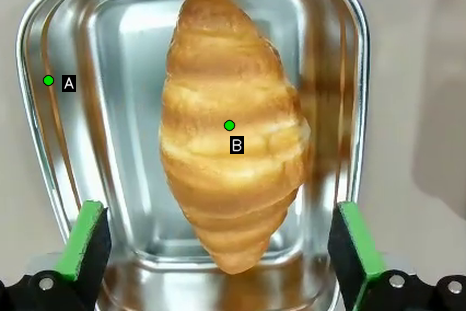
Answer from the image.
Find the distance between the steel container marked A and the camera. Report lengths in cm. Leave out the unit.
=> 15.0
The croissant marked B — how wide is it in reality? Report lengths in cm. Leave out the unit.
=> 6.4
